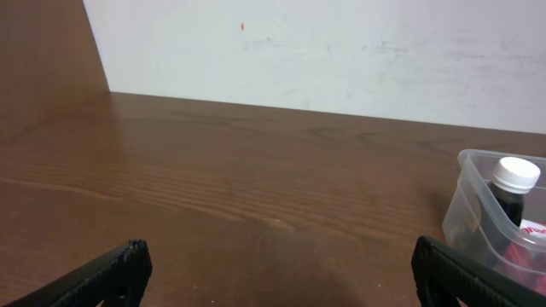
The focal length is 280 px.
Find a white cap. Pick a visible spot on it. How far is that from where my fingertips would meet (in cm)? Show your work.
Where the fingertips would meet: pixel (272, 251), depth ≈ 9.5 cm
White cap: pixel (516, 174), depth ≈ 23.8 cm
Ahead = object depth − fingertip depth = 23.8 − 9.5 = 14.3 cm
Right of the fingertips ≈ 21.1 cm
Down from the fingertips ≈ -1.6 cm
Straight-line distance = √(ahead² + right² + down²) = √(14.3² + 21.1² + (-1.6)²) = 25.5 cm
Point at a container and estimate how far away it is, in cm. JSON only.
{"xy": [480, 239], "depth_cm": 24.1}
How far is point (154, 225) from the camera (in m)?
0.327
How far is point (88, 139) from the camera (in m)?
0.493
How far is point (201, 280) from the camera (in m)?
0.268
